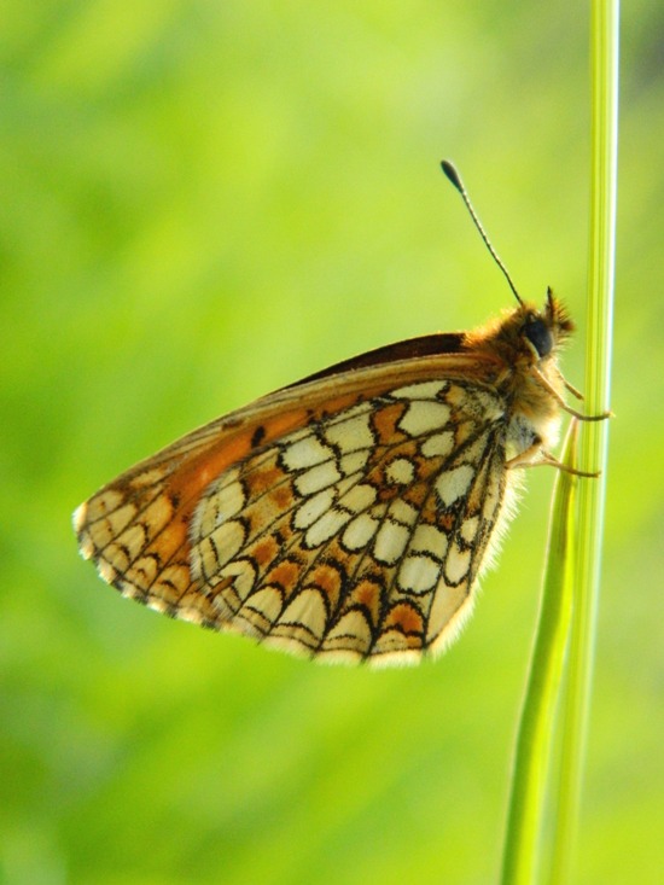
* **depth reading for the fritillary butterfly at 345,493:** 0.07 metres
